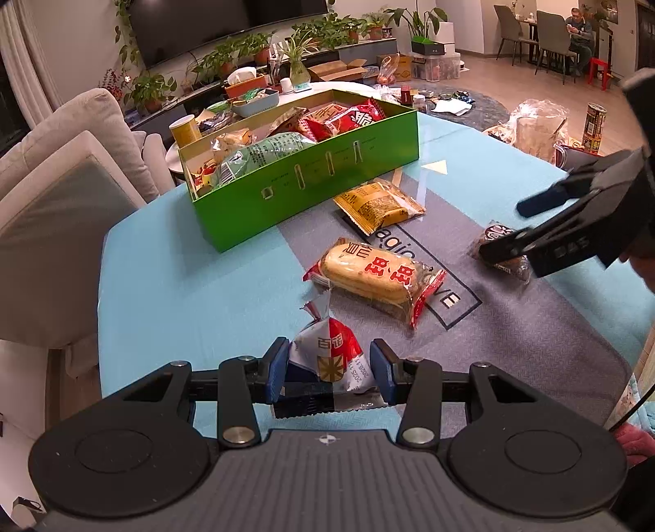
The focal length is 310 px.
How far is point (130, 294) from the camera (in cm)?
30.3
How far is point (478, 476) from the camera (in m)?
0.043
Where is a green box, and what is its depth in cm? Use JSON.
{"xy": [290, 185], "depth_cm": 30.7}
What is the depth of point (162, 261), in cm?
32.9
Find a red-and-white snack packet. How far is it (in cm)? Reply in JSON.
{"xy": [396, 283], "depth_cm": 21.4}
